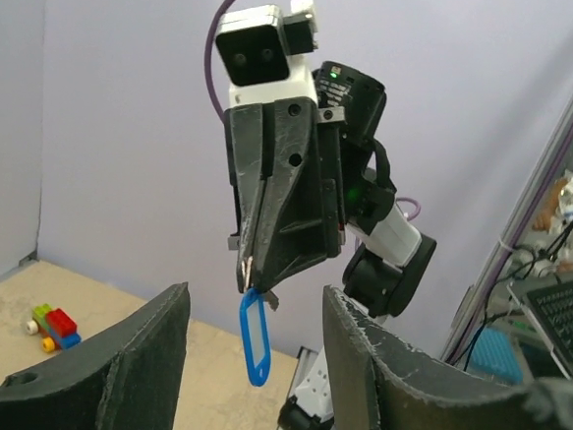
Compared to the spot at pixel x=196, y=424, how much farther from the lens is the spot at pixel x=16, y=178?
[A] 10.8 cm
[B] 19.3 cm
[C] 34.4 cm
B
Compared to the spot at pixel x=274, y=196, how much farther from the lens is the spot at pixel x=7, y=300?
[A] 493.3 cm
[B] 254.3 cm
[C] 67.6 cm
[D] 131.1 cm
C
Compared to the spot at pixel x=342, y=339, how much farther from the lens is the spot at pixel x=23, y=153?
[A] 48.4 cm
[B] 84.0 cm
B
